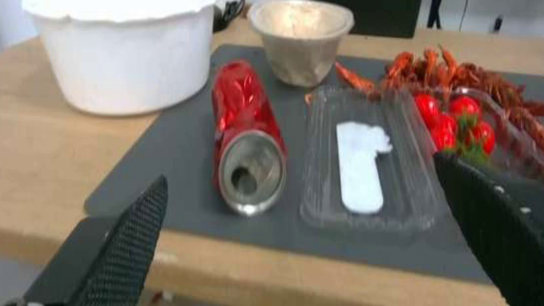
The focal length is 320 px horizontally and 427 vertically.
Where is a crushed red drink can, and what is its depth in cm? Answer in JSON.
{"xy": [251, 153], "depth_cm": 24.8}
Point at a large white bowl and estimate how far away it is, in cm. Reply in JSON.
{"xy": [127, 40], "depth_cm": 33.5}
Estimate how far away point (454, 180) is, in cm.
10.7
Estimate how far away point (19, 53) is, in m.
0.539
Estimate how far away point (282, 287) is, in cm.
21.5
